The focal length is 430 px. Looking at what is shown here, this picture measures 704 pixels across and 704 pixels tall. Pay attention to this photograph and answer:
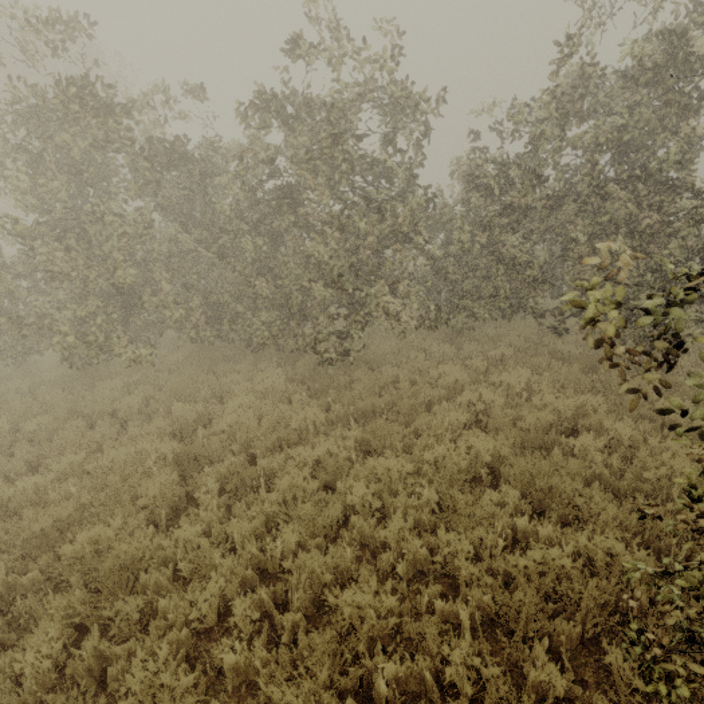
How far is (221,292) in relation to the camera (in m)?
10.5

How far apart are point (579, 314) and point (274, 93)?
25.5 feet

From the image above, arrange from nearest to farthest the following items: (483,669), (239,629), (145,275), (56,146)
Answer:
1. (483,669)
2. (239,629)
3. (56,146)
4. (145,275)

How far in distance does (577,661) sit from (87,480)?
22.3 feet

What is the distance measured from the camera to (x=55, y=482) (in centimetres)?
699

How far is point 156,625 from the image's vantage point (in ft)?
14.6

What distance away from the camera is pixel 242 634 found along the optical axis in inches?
163

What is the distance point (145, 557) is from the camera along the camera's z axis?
5314 millimetres

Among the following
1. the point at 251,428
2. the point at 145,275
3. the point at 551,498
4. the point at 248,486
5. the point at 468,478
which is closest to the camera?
the point at 551,498

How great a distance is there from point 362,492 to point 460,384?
143 inches

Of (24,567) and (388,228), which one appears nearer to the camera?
(24,567)

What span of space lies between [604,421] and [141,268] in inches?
400

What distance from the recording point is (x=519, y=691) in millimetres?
3668

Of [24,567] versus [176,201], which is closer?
[24,567]

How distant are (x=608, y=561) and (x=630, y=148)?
26.0 feet

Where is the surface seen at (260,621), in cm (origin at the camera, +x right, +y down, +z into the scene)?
(-94, 282, 461)

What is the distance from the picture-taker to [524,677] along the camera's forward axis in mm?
3759

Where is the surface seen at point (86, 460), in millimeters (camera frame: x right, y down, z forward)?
(-4413, 1806, 7454)

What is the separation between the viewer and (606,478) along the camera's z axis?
18.9 ft

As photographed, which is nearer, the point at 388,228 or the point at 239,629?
the point at 239,629

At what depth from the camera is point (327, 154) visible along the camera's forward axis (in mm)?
7468

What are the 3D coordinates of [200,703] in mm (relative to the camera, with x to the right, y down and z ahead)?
(-1312, 3066, 3882)

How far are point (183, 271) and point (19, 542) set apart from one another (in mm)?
6420
